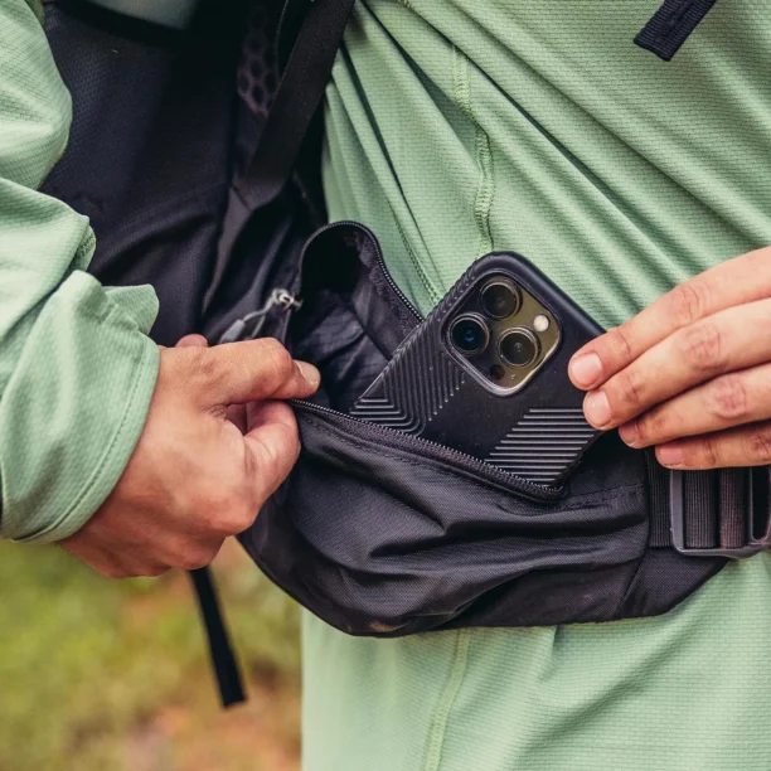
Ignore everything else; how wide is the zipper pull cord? 0.8 cm
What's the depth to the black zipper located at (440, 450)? 66.6 cm
